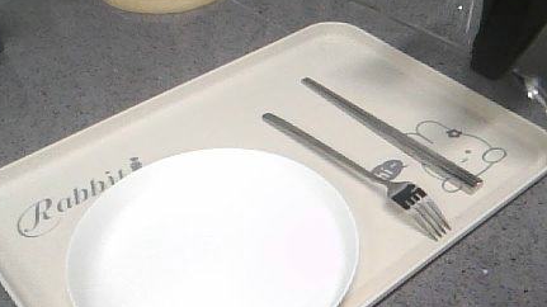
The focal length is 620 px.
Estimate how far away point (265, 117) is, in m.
0.508
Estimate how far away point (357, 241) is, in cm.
39.5
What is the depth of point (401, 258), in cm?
40.8
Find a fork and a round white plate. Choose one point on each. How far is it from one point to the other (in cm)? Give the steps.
Fork: pixel (410, 198), depth ≈ 42.5 cm
Round white plate: pixel (218, 253), depth ≈ 41.1 cm
Difference across the image ≈ 13.4 cm
Depth difference = 42.5 − 41.1 = 1.4 cm
Distance = √(difference across the image² + depth difference²) = √(13.4² + 1.4²) = 13.5 cm
